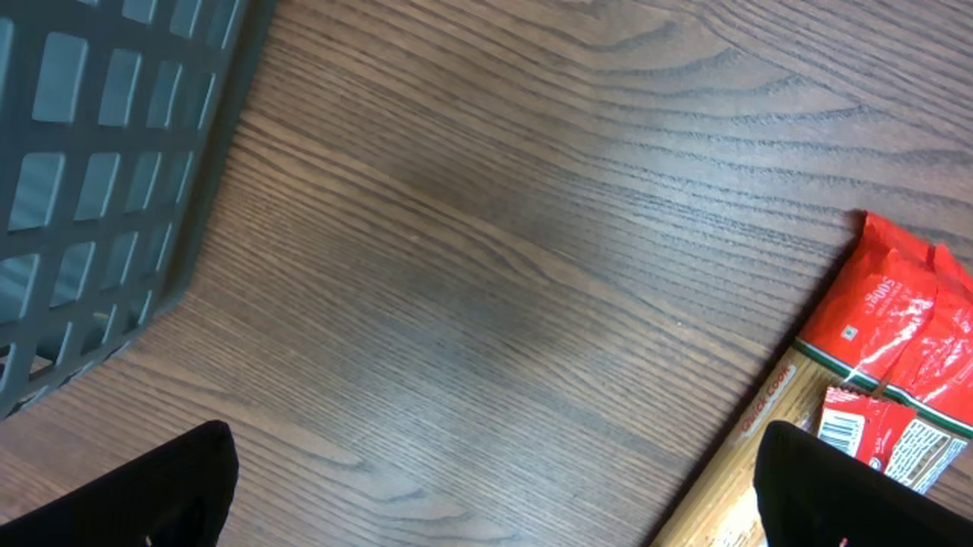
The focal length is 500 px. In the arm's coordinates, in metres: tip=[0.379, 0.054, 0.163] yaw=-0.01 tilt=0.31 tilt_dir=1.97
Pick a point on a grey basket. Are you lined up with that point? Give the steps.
Grey basket: pixel (126, 70)
Where the gripper would land: (527, 282)
Gap right in the picture ≈ -0.133 m
Gap up in the picture ≈ 0.089 m
Picture right, in the arm's axes = (cos(yaw), sin(yaw)) = (cos(-0.01), sin(-0.01)) = (1.000, -0.010)
Picture up, in the arm's axes = (-sin(yaw), cos(yaw)) = (0.010, 1.000)
Move = gap right × picture right + gap up × picture up = -0.133 × (1.000, -0.010) + 0.089 × (0.010, 1.000) = (-0.132, 0.090) m
Target = tip + move = (0.379, 0.054) + (-0.132, 0.090) = (0.247, 0.144) m
Length of the move = √((-0.132)² + 0.090²) = 0.160 m
Lined up (within 0.02 m)? 0.160 ≥ 0.02, so no
